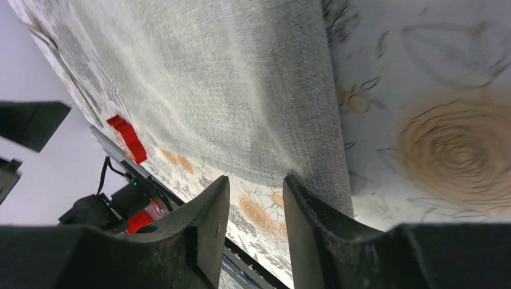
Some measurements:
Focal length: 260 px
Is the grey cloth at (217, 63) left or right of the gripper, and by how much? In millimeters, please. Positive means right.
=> -21
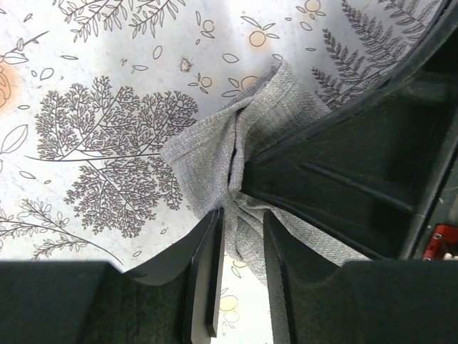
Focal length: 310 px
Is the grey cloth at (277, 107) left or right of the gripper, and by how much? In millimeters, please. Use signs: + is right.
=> 18
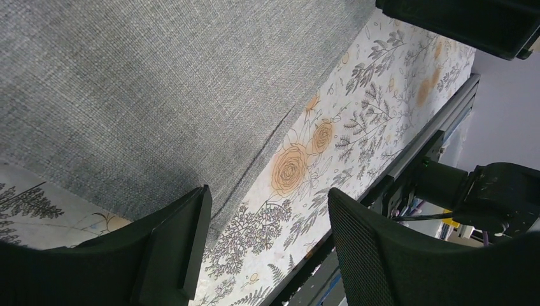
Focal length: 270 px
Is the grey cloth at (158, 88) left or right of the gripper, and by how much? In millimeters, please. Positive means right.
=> -48
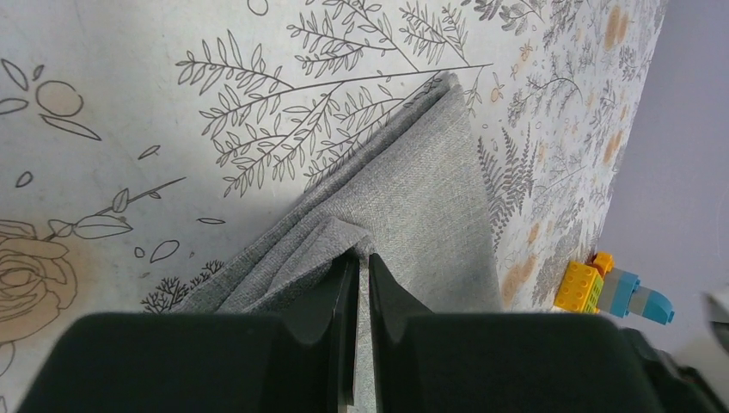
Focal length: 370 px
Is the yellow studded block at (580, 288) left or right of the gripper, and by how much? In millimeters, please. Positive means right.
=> 278
